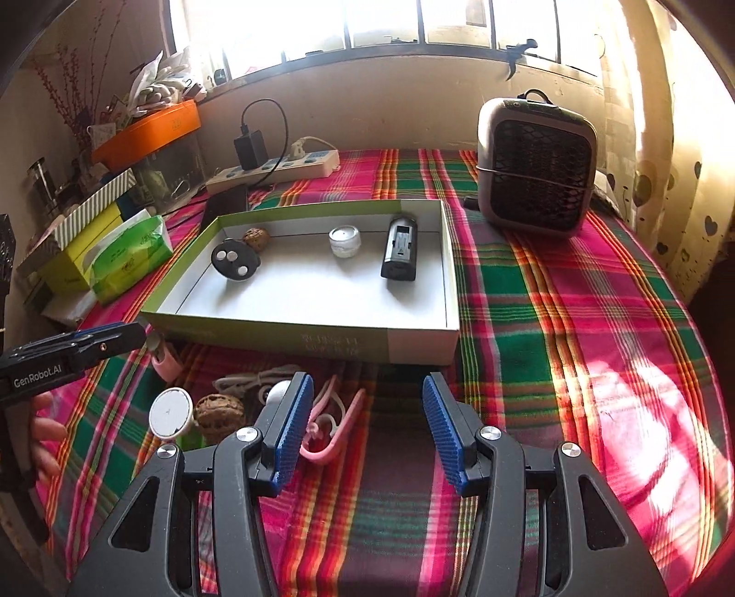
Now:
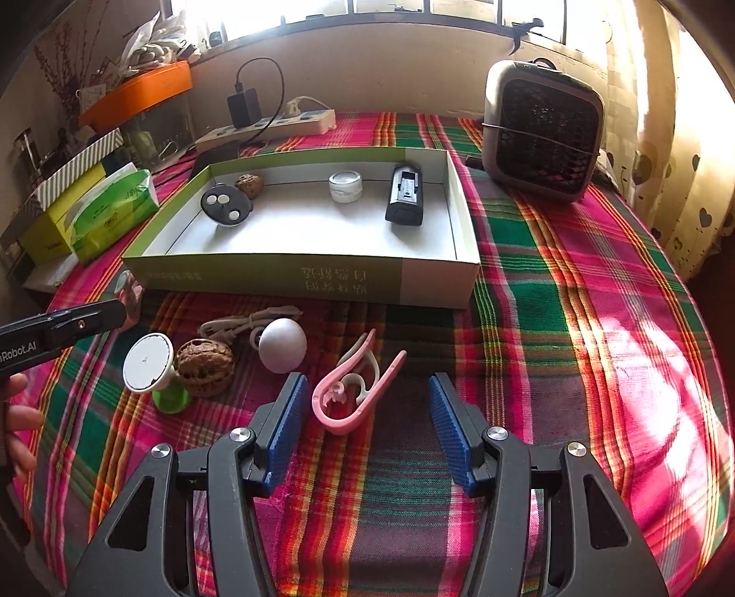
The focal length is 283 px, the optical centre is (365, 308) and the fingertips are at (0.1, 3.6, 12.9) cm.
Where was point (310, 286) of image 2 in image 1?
[309, 348]
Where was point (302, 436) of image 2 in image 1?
[303, 477]
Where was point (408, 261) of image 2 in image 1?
[392, 330]
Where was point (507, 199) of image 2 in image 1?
[502, 243]
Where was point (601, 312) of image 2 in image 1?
[589, 356]
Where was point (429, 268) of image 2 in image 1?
[412, 335]
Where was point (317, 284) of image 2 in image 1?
[316, 346]
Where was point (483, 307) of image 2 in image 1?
[467, 363]
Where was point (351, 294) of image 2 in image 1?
[345, 354]
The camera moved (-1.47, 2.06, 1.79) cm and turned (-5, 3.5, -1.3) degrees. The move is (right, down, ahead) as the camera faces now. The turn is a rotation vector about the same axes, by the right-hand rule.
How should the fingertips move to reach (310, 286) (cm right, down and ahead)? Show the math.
In image 1: (309, 348)
Lens distortion: small
Without the rotation = (309, 348) rotated by (5, -3.5, 1.3) degrees = (291, 322)
Disparity in y = 322 - 286 = 36 px
Pixels from centre = 322 - 308 = 14 px
Depth = (focal length * move down - pixels from centre * move ahead) / disparity = (283 * 2.06 - 14 * 1.79) / 36 = (582.98 - 25.06) / 36 = 557.92 / 36 = 15.5 cm
Right of the camera = (x - centre x) * depth / focal length = (310 - 365) * 15.5 / 283 = -3.0 cm
Down from the camera = (y - centre y) * depth / focal length = (286 - 308) * 15.5 / 283 = -1.2 cm
Offset = (right, down, depth) - fingertips = (-3.0, -1.2, 15.5) - (0.1, 3.6, 12.9) = (-3.1, -4.8, 2.6) cm
Would the fingertips close on that exact spot? no
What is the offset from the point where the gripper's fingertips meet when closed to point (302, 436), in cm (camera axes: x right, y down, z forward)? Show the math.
In image 1: (303, 477)
Lens distortion: too large to triangulate
Estimated depth ~ 11.4 cm
Right of the camera ~ -2.8 cm
Down from the camera ~ 5.7 cm
Offset = (right, down, depth) - fingertips = (-2.8, 5.7, 11.4) - (0.1, 3.6, 12.9) = (-2.9, 2.1, -1.5) cm
Would the fingertips close on that exact spot? maybe
